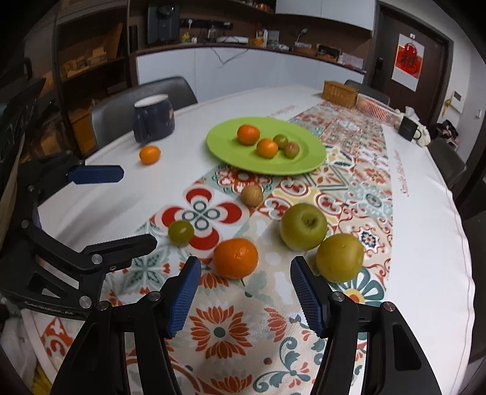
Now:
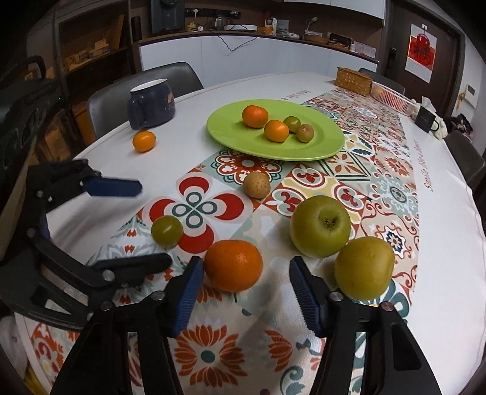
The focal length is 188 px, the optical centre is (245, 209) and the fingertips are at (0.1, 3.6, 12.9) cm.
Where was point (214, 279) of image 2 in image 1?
[221, 270]
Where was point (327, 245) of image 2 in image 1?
[308, 239]
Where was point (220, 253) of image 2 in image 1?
[225, 249]
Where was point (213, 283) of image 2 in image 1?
[220, 273]
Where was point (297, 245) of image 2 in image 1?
[286, 241]
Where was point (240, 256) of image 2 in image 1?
[241, 251]
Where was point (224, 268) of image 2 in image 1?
[228, 261]
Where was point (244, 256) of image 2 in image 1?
[243, 251]
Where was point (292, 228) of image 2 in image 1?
[281, 229]
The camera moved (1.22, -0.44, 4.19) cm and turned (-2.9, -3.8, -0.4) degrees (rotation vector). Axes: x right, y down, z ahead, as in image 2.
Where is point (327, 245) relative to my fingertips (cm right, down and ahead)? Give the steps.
Same point in image 1: (308, 239)
Lens distortion: small
Corrected for the turn = (308, 239) rotated by (2.9, 3.8, 0.4) degrees = (322, 230)
Disparity in y = 230 - 245 = -15 px
Pixels from centre = 230 - 209 = 21 px
Depth = (focal length * move down - pixels from centre * move ahead) / disparity = (188 * (-0.44) - 21 * 4.19) / (-15) = (-82.72 - 87.99) / (-15) = -170.71 / (-15) = 11.4 cm
Right of the camera: about 5.4 cm
Down from the camera: about 2.4 cm
From the fingertips = (right, down, depth) - fingertips = (5.4, 2.4, 11.4) - (0.1, 3.6, 12.9) = (5.3, -1.2, -1.5) cm
Between the fingers? no
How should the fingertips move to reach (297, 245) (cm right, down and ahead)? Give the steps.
Same point in image 1: (286, 241)
Lens distortion: small
Corrected for the turn = (286, 241) rotated by (2.9, 3.8, 0.4) degrees = (299, 232)
Disparity in y = 232 - 245 = -13 px
Pixels from centre = 232 - 209 = 23 px
Depth = (focal length * move down - pixels from centre * move ahead) / disparity = (188 * (-0.44) - 23 * 4.19) / (-13) = (-82.72 - 96.37) / (-13) = -179.09 / (-13) = 13.8 cm
Right of the camera = (x - centre x) * depth / focal length = (297 - 245) * 13.8 / 188 = 3.8 cm
Down from the camera = (y - centre y) * depth / focal length = (245 - 209) * 13.8 / 188 = 2.6 cm
From the fingertips = (right, down, depth) - fingertips = (3.8, 2.6, 13.8) - (0.1, 3.6, 12.9) = (3.7, -1.0, 0.9) cm
Between the fingers? maybe
